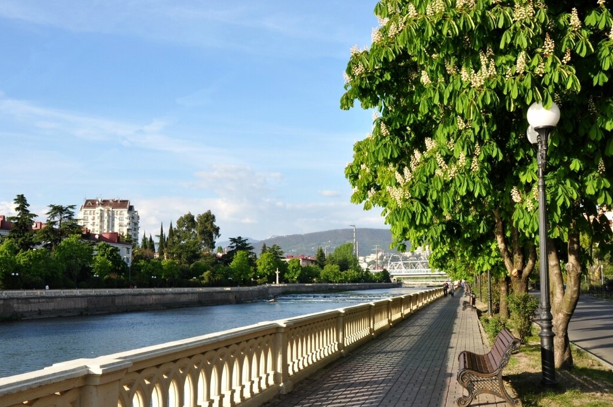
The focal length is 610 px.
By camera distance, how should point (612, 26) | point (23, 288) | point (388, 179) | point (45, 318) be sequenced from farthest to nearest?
point (23, 288) → point (45, 318) → point (388, 179) → point (612, 26)

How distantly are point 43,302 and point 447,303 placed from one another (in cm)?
3799

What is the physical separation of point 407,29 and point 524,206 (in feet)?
9.88

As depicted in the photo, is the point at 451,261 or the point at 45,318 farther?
the point at 45,318

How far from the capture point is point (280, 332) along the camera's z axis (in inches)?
362

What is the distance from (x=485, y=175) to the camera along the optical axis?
27.2 ft

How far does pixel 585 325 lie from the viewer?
26689 millimetres

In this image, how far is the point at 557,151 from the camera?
28.7 ft

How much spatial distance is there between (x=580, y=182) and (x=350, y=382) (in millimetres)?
4903

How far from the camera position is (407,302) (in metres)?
29.8

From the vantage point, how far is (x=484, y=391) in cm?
849

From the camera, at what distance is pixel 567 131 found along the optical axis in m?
8.66

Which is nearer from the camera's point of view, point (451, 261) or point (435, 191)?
point (435, 191)

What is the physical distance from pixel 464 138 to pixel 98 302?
65.4 meters

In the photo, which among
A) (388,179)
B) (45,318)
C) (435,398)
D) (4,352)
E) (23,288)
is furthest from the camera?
(23,288)

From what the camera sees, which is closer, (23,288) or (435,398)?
(435,398)

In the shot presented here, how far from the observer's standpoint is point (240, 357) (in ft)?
25.5

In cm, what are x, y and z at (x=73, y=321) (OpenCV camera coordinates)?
(-2132, 1077, 5532)

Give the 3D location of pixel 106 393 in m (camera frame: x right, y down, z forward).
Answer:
(-1.53, 1.45, 4.62)

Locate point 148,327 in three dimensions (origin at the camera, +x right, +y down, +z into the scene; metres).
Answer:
(-12.76, 10.05, 49.04)

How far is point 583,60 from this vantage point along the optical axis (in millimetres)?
8377

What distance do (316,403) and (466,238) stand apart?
649cm

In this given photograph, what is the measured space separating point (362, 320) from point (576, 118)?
9.56 metres
